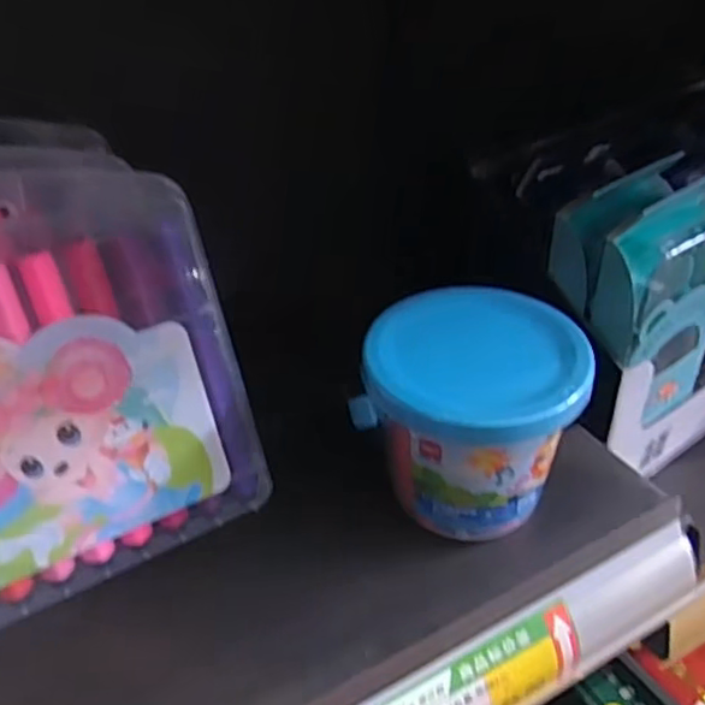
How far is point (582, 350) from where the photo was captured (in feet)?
1.00

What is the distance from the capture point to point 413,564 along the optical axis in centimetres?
33.1

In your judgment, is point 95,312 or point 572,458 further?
point 572,458

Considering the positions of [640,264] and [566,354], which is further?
[640,264]

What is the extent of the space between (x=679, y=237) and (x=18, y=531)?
311 millimetres

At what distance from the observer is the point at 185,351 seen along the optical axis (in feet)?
1.02

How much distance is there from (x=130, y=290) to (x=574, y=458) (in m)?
0.23

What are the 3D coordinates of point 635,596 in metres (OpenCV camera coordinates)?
(0.122, 0.105, 0.324)

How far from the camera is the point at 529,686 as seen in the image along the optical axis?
0.30 m

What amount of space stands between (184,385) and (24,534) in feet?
0.27

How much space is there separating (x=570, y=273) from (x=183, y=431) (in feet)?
0.66

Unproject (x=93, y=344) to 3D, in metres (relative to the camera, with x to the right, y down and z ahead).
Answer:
(-0.099, -0.003, 0.295)

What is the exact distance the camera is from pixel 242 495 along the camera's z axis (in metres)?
0.34

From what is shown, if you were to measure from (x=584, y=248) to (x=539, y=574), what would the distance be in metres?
0.16

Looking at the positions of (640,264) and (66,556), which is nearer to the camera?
(66,556)

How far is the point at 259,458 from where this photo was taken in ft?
1.11

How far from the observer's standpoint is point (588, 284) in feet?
1.23

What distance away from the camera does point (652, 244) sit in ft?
1.15

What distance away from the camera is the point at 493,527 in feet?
1.07

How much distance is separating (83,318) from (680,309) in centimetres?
27.4

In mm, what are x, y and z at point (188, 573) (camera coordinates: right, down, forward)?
(-70, 95, 327)
